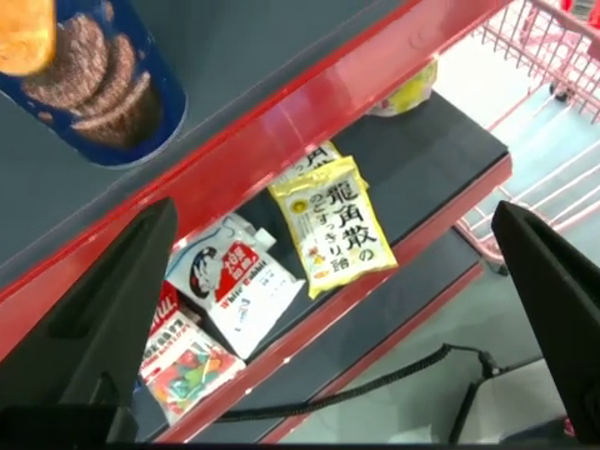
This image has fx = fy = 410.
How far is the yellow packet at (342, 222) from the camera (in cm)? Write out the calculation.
True size ≈ 12.6 cm
Edges: (294, 241), (373, 210)
Apparent size = √((373 - 294)² + (241 - 210)²) = 85 px
Depth = focal length · true size / apparent size = 410 · 12.6 / 85 = 60.8 cm
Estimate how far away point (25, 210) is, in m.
0.210
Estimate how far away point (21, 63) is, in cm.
14.5
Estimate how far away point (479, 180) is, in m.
0.641
